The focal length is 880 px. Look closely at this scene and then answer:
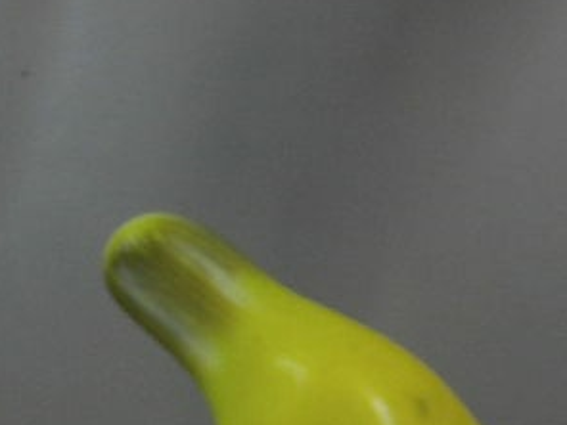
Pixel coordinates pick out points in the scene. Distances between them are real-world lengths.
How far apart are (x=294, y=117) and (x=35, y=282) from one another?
152mm

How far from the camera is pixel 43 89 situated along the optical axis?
1.598 ft

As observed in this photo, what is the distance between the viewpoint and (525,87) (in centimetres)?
38.7

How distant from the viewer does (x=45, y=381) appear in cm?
42.3

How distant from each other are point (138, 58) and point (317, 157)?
123mm

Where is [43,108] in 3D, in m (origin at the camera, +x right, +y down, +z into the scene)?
(-0.130, -0.057, 0.482)

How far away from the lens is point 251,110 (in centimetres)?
43.4

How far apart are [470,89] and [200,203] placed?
139mm

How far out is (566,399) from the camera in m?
0.339

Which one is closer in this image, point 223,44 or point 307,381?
point 307,381

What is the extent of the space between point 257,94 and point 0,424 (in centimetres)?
19.7

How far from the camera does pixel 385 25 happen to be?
42.4cm

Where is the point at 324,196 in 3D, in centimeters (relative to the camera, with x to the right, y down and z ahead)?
(1.9, -0.8, 40.5)

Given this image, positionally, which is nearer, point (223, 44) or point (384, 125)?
point (384, 125)

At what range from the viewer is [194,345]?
13.8cm

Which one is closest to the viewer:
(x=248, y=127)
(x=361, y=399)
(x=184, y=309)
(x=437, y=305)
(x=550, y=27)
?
(x=361, y=399)

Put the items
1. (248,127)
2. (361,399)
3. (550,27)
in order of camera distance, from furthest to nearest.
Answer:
(248,127) → (550,27) → (361,399)

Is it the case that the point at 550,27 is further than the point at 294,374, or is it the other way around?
the point at 550,27

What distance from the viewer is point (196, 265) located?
0.143 meters

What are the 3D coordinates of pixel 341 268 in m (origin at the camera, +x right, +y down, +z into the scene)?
(0.026, 0.025, 0.390)

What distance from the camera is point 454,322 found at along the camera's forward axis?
1.193 feet

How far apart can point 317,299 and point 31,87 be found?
0.698ft

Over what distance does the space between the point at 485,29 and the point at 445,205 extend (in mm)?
88
